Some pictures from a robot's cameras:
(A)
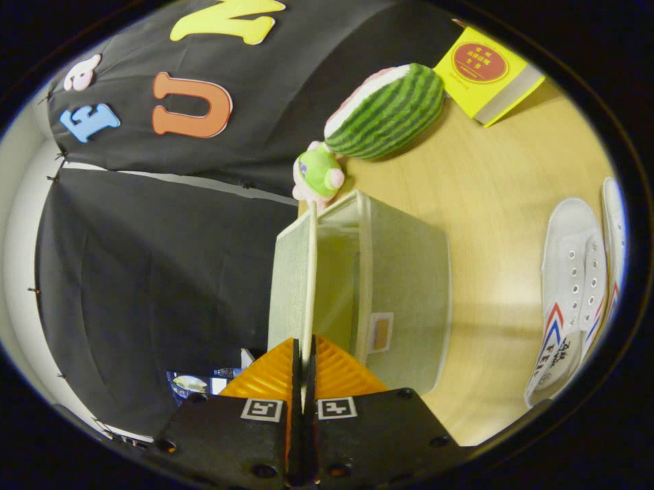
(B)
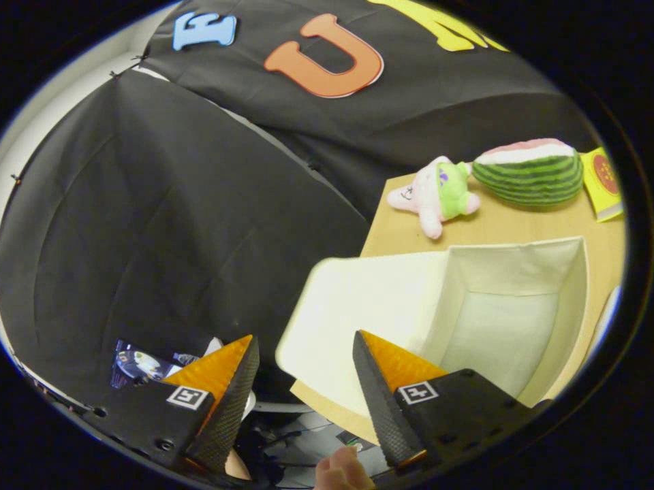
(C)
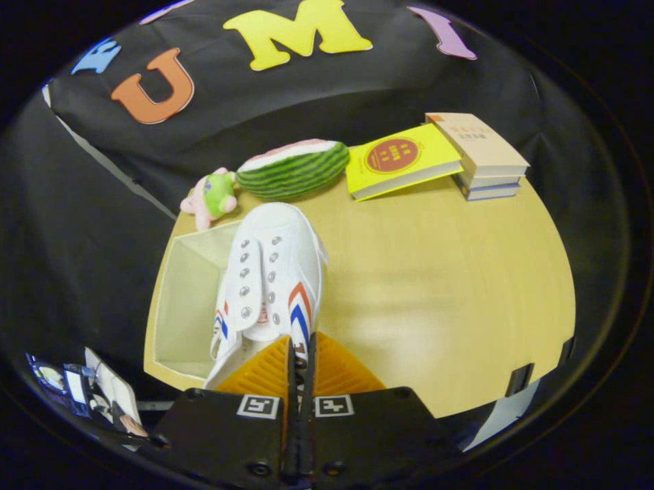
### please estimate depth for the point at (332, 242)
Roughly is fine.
23 centimeters.

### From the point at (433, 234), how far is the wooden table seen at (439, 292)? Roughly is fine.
7 centimeters.

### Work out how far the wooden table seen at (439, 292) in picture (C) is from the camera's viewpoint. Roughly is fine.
18 centimeters.

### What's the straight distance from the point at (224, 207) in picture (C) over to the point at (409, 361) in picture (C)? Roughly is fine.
30 centimeters.

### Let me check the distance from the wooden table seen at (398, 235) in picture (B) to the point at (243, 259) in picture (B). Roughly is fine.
59 centimeters.

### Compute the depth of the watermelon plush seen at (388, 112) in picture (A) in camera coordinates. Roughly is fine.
26 centimeters.

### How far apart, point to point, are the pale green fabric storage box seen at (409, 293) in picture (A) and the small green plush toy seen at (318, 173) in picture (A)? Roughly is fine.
38 centimeters.

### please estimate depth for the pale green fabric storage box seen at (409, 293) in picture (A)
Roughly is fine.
20 centimeters.

